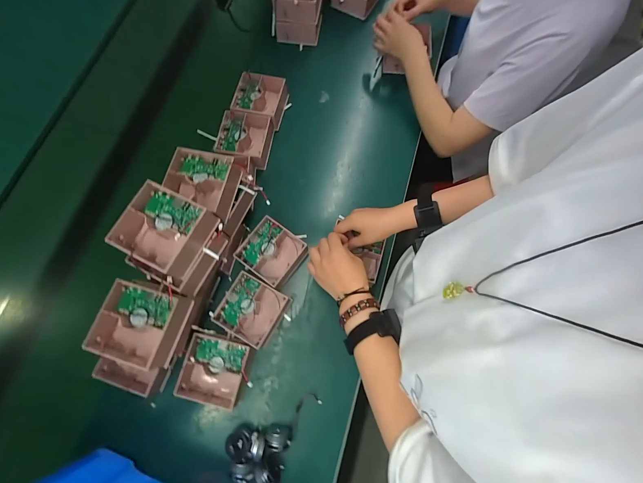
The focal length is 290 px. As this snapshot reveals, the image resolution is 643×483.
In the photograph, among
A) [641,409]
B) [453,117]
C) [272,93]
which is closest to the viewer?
[641,409]

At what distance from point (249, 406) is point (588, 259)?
51.8 cm

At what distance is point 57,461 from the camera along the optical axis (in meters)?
0.585

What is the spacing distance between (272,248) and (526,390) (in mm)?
439

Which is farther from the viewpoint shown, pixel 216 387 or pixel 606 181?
pixel 216 387

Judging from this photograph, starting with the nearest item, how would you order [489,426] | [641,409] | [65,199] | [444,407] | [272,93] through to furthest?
[641,409], [489,426], [444,407], [272,93], [65,199]

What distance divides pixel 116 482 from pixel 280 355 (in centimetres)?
29.1

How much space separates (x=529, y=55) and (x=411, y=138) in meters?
0.278

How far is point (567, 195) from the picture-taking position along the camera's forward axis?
0.199 m

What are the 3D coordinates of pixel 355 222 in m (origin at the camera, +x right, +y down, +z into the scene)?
(0.055, -0.030, 0.467)

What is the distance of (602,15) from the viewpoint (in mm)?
395

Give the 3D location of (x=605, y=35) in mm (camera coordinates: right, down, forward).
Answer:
(405, -293, 409)

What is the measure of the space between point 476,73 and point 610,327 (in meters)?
0.581

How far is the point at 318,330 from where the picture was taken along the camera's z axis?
0.535 m

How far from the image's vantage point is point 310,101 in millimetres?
718

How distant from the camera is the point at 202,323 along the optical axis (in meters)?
0.529

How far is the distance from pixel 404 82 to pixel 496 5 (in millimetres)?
209

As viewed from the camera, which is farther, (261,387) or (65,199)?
(65,199)

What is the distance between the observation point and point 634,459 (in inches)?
4.70

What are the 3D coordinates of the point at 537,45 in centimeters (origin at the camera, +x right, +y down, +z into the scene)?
(32.7, -29.6, 43.4)

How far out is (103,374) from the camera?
1.547 feet

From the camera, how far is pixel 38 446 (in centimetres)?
58.7

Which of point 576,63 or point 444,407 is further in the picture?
point 576,63
